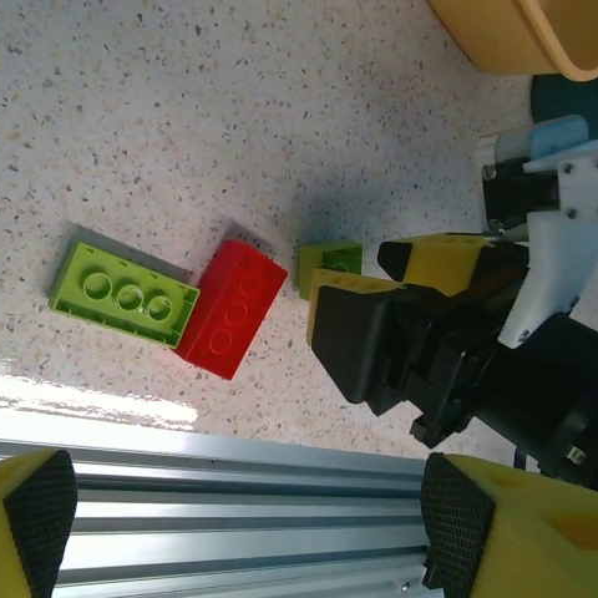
Would the green three-stud brick at [123, 293] survive a crop that discards the right half of the image? Answer: yes
Would a left-to-right scan of this photo reach the red brick at [232, 308] before the green three-stud brick at [123, 293]? Answer: no
